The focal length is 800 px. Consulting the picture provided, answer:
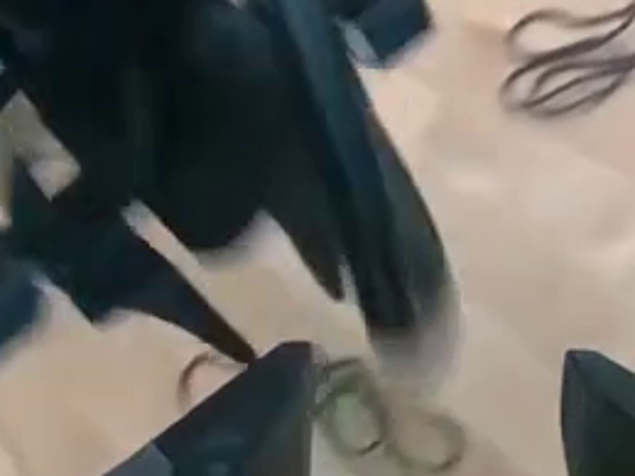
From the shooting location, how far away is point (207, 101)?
0.181m

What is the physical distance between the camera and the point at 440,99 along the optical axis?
1.495 feet

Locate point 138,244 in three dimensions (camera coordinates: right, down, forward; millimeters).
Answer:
(-51, 2, 231)

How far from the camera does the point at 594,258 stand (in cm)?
36.5

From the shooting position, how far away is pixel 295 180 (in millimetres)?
185

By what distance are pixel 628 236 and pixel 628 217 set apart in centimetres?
1.0

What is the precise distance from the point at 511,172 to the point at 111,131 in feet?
0.843

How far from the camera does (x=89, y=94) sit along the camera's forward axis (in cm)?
20.2

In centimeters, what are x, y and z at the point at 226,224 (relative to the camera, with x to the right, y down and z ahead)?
(-2.2, -0.3, 19.6)

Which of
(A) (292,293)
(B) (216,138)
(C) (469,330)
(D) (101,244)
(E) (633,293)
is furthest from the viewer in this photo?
(A) (292,293)

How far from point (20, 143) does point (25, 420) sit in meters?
0.247

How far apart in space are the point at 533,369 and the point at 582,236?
6.9 cm

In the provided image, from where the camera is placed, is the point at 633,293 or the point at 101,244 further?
the point at 633,293

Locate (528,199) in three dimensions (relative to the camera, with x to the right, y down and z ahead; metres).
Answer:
(0.107, -0.019, 0.397)

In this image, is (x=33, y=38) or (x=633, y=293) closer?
(x=33, y=38)

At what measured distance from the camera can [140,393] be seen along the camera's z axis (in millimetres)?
467

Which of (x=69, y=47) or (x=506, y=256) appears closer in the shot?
(x=69, y=47)

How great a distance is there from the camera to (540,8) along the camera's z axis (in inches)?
17.65

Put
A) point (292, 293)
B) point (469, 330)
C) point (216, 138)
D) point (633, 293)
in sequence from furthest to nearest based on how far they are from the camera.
point (292, 293), point (469, 330), point (633, 293), point (216, 138)

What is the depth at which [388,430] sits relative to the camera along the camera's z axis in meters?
0.379

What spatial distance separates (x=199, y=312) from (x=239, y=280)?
213mm

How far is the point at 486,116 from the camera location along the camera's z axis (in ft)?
1.422

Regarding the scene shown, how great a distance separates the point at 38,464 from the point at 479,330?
280 mm
